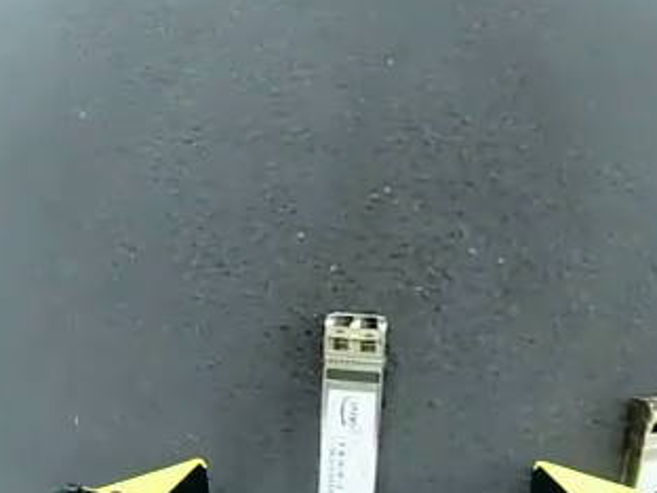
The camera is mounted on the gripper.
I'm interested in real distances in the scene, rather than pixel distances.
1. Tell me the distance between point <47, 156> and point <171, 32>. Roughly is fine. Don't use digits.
fifty-eight millimetres
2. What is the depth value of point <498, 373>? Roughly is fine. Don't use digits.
one hundred millimetres
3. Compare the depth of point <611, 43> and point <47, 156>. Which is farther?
point <47, 156>
